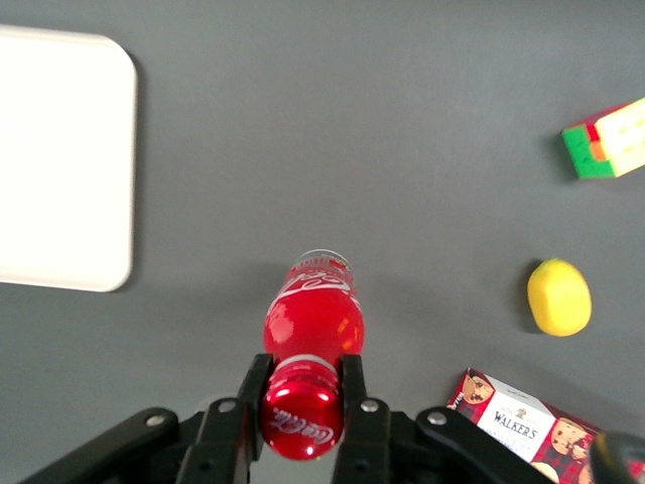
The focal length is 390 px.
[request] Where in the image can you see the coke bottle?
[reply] x=312, y=317
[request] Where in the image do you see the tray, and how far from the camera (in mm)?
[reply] x=61, y=162, 417 millimetres
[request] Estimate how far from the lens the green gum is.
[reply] I can't see the green gum here.
